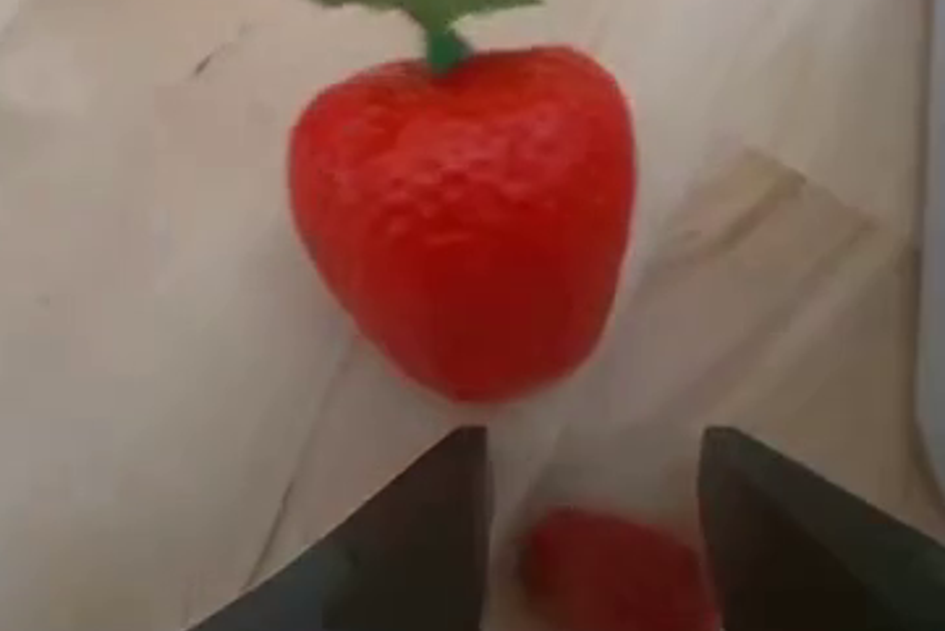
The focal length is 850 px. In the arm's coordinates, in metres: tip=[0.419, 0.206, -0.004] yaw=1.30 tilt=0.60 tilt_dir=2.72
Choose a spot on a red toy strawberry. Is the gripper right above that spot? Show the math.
Red toy strawberry: at (462, 213)
Where the gripper would land: (600, 456)
Error right in the picture ≈ -0.020 m
Error up in the picture ≈ 0.020 m
Picture right, in the arm's axes = (cos(yaw), sin(yaw)) = (cos(1.30), sin(1.30)) = (0.267, 0.964)
Picture up, in the arm's axes = (-sin(yaw), cos(yaw)) = (-0.964, 0.267)
Move = error right · picture right + error up · picture up = -0.020 · (0.267, 0.964) + 0.020 · (-0.964, 0.267) = (-0.025, -0.014) m
Target = tip + move = (0.419, 0.206) + (-0.025, -0.014) = (0.394, 0.192) m
Length of the move = √((-0.025)² + (-0.014)²) = 0.029 m
Lined up (within 0.02 m)? 0.029 ≥ 0.02, so no
